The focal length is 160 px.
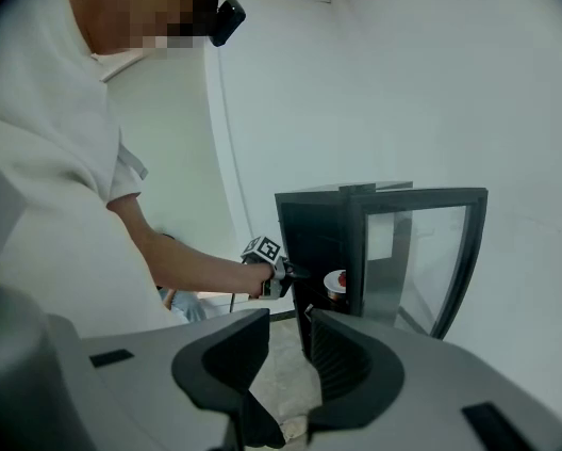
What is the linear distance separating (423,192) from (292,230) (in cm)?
45.3

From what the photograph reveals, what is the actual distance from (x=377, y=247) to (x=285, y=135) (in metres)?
0.844

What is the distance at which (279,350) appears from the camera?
96.5 cm

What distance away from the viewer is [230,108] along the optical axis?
2.732 ft

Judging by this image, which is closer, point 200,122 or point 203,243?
point 200,122

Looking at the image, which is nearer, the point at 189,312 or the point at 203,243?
the point at 189,312

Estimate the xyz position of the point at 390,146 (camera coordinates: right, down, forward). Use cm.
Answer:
(72.9, -54.9, 90.0)

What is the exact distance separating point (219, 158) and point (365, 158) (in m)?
0.912

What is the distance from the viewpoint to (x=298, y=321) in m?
0.766

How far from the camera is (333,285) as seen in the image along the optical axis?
1.949 feet

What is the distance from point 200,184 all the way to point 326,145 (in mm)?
890

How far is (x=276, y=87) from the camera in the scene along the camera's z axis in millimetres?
813

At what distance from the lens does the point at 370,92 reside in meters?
0.807

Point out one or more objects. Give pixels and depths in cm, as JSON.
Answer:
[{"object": "plate", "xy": [333, 282], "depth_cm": 60.9}, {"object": "fridge", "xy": [320, 234], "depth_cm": 63.3}]

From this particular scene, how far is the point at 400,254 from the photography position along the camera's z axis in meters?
0.313

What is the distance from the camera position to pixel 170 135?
0.988 m

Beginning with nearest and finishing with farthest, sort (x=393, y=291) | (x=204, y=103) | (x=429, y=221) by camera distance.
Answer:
(x=429, y=221) < (x=393, y=291) < (x=204, y=103)

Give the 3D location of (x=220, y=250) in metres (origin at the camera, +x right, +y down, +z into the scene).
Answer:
(-0.474, 0.189, 1.228)
